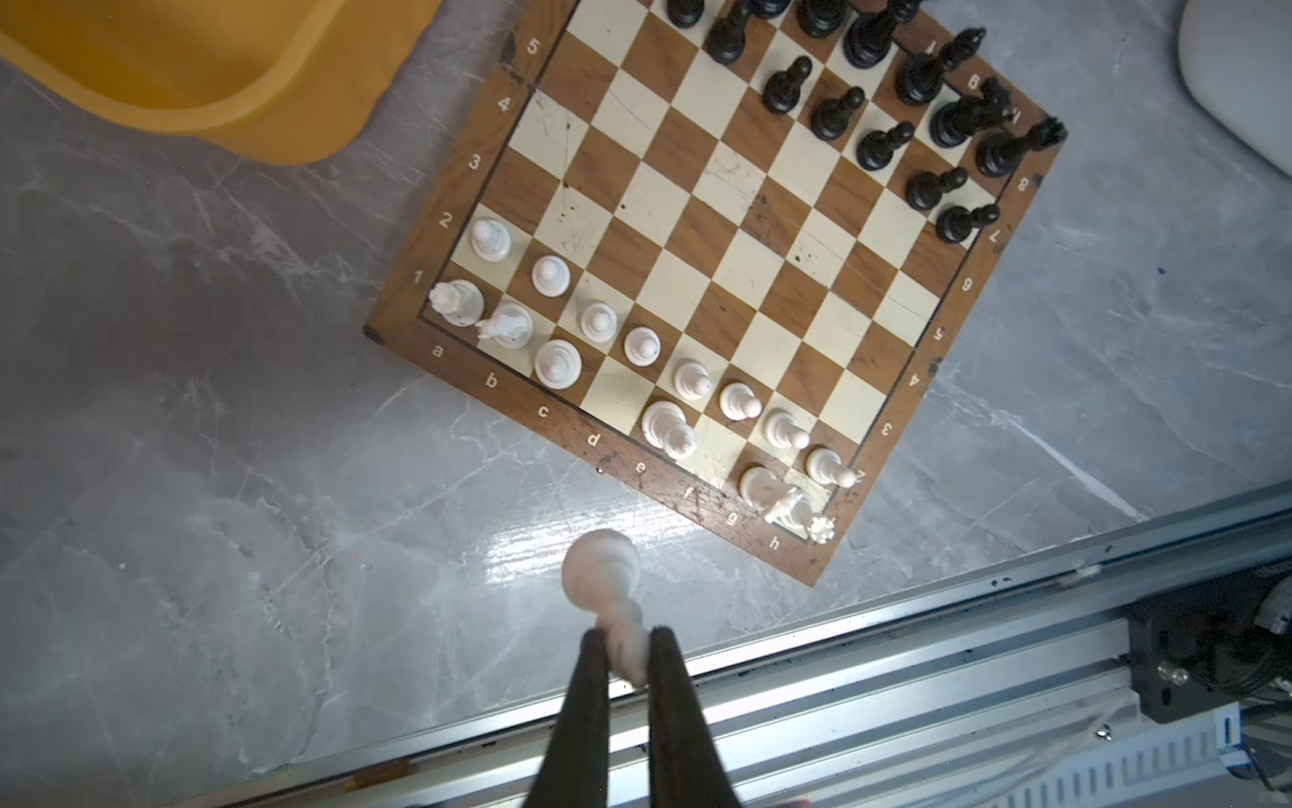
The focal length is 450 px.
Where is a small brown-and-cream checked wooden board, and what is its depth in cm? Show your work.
Location: (720, 223)
Edges: (482, 86), (948, 346)
Apparent size = √((948 − 482)² + (346 − 86)²) = 534 px
Physical size ≈ 24.0 cm
Distance from the camera = focal length × physical size ÷ apparent size = 450 × 24.0 ÷ 534 = 20.2 cm
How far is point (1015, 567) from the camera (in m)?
0.258
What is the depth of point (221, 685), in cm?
21.9
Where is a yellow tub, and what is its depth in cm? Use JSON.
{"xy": [298, 65], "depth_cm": 13.8}
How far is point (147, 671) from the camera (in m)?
0.214
